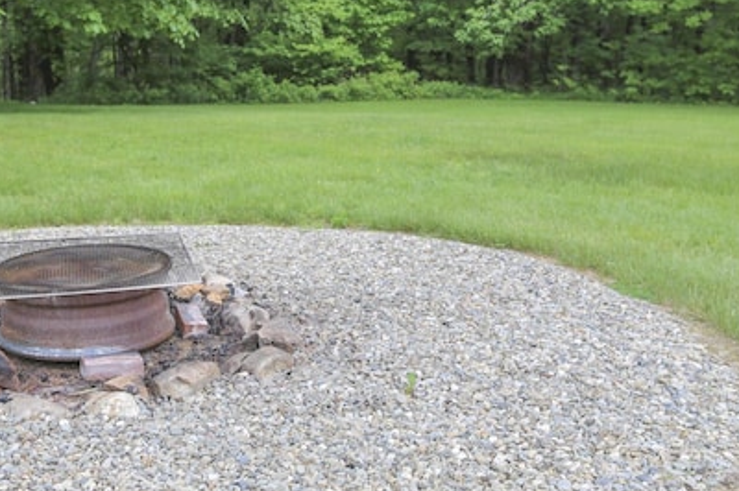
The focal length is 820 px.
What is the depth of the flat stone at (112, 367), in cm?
305.1
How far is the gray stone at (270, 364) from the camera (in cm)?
309.8
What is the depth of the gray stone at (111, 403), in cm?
276.8
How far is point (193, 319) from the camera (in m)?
3.494
